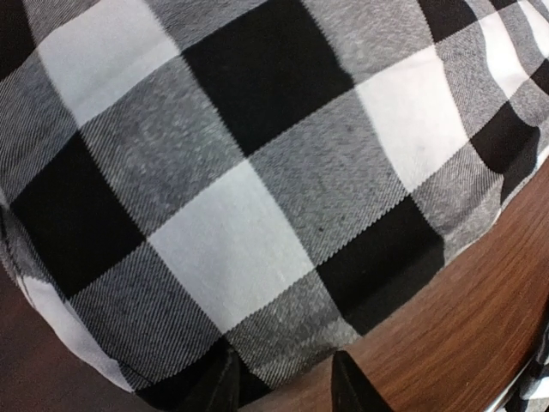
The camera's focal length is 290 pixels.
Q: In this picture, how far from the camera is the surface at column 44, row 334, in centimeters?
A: Close to 8 centimeters.
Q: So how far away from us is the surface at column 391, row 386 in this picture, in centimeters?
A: Looks like 12 centimeters.
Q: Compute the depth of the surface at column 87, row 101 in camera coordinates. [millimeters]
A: Close to 72 millimeters.
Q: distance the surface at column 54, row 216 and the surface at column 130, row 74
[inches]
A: That's roughly 2 inches.
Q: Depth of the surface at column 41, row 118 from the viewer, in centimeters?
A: It's about 7 centimeters away.
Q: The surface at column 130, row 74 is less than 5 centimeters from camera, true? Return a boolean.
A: false
